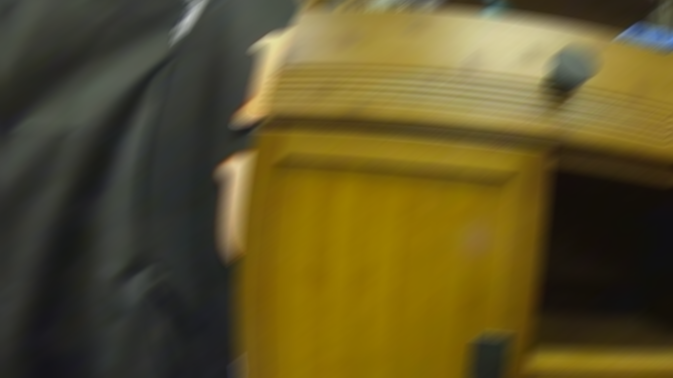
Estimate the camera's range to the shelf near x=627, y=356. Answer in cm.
Roughly 30.1 cm.

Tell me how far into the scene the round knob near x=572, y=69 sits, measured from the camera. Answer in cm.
Looks like 28.0 cm.

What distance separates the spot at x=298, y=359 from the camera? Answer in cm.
That's 34.9 cm.

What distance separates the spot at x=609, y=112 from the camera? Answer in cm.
29.7 cm from the camera.

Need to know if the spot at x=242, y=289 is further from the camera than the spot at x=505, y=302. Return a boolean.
true

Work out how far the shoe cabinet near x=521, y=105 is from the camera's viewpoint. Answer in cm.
32.3 cm or so.

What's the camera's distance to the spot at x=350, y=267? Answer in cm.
34.7 cm.

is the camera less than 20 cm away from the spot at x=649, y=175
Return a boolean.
false

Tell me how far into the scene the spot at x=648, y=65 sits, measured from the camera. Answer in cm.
29.3 cm, roughly.

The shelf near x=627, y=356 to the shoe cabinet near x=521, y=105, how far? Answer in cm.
The distance is about 32.0 cm.

